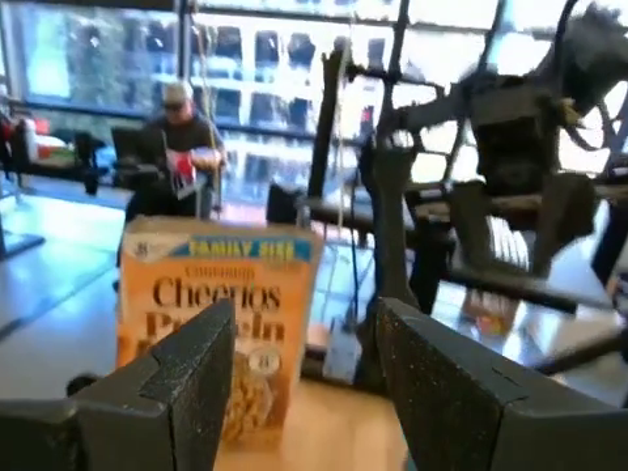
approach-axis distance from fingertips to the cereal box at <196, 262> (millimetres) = 324
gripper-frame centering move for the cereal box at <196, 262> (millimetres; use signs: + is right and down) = (-85, 122)
